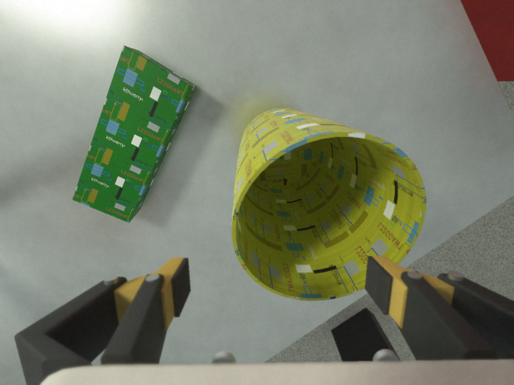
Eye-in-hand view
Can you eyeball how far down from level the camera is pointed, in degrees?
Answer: 65
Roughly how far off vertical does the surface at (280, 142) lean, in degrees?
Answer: 0
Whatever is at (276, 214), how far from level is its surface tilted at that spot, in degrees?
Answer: 88
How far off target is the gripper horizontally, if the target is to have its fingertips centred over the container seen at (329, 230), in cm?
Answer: 4.2
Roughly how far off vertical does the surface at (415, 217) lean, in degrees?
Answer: 0
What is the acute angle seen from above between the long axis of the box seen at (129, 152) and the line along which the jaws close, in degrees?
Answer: 59
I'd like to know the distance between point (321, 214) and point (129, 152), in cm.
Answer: 24.8
